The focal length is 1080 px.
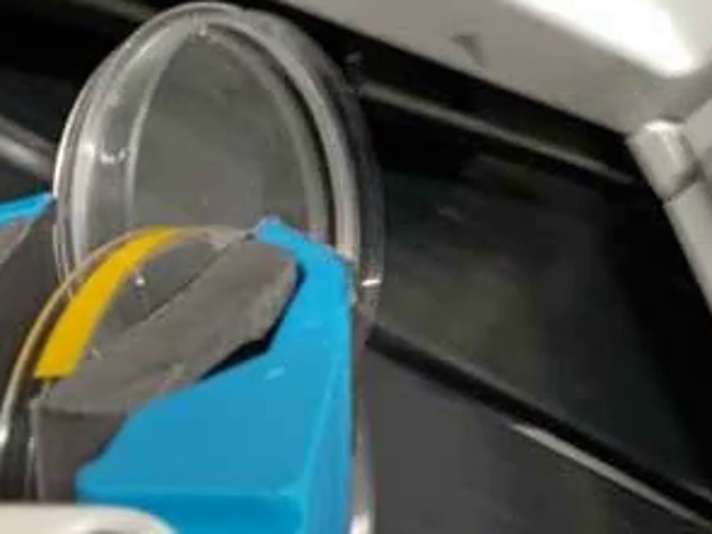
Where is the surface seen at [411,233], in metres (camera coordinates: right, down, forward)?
(0.018, -0.011, 0.352)

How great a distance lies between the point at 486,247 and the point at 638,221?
0.108m

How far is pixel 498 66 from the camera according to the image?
0.351 metres

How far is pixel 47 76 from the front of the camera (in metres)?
0.291

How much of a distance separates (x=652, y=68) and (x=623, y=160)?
0.048m

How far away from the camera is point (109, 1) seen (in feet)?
0.924

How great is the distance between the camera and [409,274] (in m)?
0.338

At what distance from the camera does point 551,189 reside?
42.7 centimetres

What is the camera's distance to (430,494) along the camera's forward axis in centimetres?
28.9

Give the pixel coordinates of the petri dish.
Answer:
(206,131)

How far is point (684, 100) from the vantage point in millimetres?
393

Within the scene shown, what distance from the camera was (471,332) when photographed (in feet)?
1.117

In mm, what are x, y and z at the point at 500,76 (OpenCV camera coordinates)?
(48, -64, 355)

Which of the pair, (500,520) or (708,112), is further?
(708,112)

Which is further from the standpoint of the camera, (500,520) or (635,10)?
(635,10)

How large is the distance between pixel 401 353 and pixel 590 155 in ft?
0.420

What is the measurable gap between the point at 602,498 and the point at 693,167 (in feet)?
0.441
